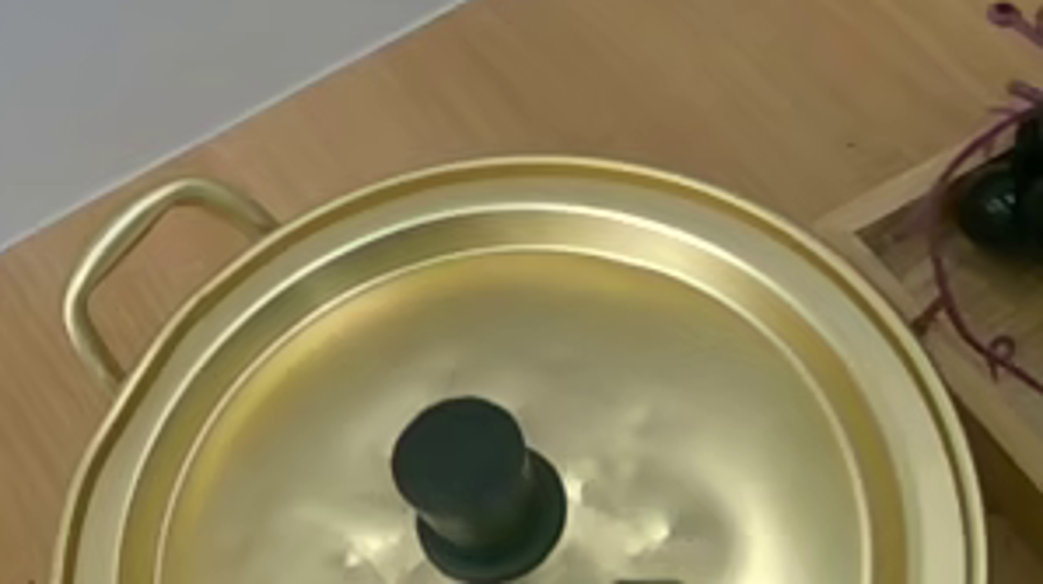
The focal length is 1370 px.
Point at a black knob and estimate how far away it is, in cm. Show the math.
Position in the image: (474, 480)
Edges: (435, 403), (521, 575)
Size in pixels = sqrt((521 - 435)**2 + (575 - 403)**2) = 192 px
True size ~ 3.4 cm
Distance = focal length * true size / size in pixels = 1370 * 3.4 / 192 = 24.3 cm
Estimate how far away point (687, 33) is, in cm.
40.4
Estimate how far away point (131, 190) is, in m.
0.428
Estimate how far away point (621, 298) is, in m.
0.277
